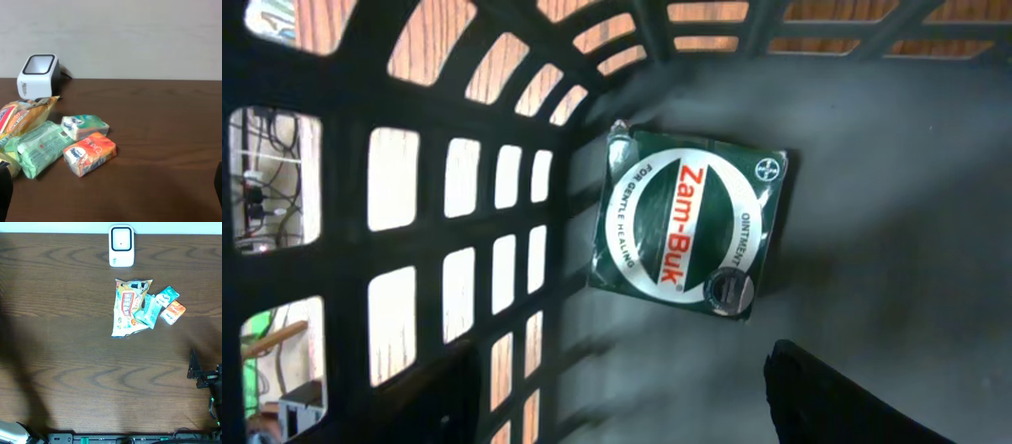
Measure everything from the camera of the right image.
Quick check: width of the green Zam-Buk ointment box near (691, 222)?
6.1 cm

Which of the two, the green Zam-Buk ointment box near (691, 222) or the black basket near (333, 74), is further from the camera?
the green Zam-Buk ointment box

